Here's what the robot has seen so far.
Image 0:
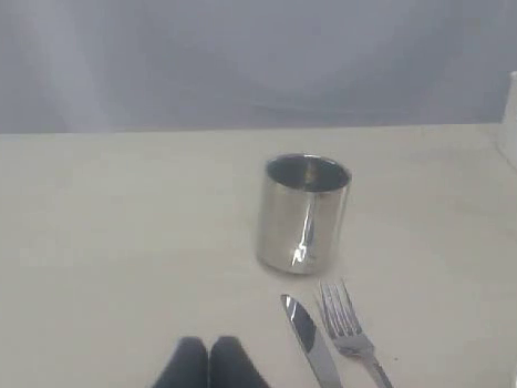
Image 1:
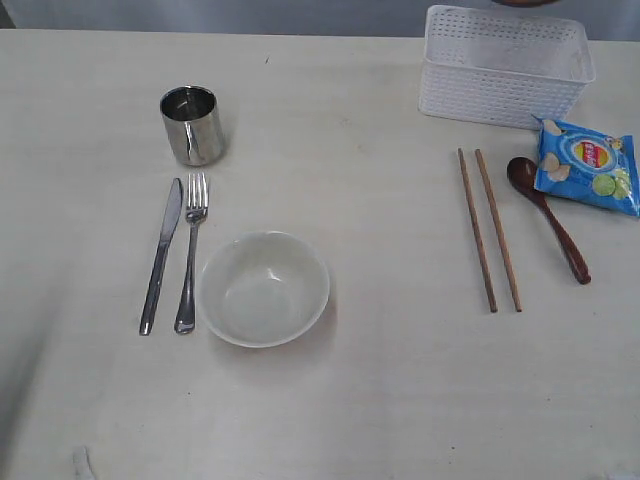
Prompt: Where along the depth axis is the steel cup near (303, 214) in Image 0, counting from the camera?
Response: 41.2 centimeters.

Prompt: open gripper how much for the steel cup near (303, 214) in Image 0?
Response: 6.6 centimeters.

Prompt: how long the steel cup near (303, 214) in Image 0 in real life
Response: 10.0 centimeters.

